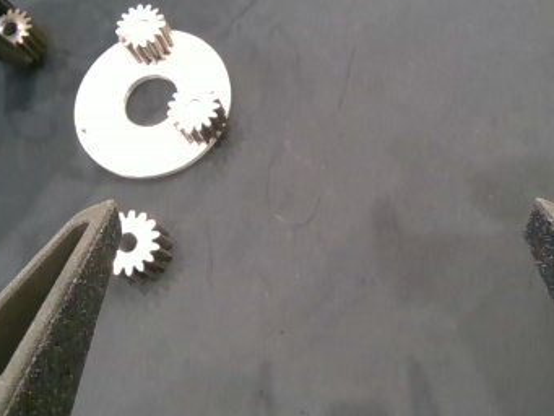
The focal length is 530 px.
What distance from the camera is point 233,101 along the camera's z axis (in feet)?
1.490

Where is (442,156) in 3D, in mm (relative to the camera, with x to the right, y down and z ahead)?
(128, -39, 412)

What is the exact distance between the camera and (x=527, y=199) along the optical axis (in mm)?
393

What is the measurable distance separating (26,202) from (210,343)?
0.676 feet

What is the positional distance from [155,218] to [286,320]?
0.137m

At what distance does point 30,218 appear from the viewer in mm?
447

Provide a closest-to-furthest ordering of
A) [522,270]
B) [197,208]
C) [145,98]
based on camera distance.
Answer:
[522,270] < [197,208] < [145,98]

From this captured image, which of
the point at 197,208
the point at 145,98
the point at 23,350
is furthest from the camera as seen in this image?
the point at 145,98

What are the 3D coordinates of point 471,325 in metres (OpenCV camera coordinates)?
(0.138, 0.084, 0.370)

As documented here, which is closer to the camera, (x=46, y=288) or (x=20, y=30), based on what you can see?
(x=46, y=288)

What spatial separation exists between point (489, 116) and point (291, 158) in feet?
0.520

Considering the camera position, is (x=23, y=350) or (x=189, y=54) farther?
(x=189, y=54)

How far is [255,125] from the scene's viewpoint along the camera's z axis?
1.455 ft

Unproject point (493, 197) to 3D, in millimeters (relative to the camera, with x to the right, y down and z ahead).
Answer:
(162, -8, 397)

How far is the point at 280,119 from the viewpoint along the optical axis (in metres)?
0.443

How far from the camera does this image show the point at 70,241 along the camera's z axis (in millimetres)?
109

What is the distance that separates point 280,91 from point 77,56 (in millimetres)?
197

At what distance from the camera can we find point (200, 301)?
1.322ft

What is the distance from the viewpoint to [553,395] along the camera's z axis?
34.8 cm

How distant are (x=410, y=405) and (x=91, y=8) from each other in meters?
0.447

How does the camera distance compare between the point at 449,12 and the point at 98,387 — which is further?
the point at 449,12

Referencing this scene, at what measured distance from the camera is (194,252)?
0.416 m

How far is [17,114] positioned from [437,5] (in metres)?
0.383
